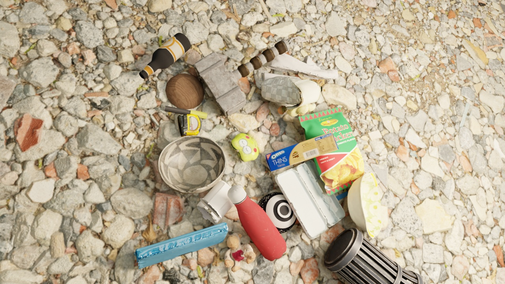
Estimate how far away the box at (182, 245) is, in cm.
91.1
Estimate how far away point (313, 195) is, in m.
1.048
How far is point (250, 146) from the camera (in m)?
1.059
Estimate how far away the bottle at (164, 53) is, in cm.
106.8
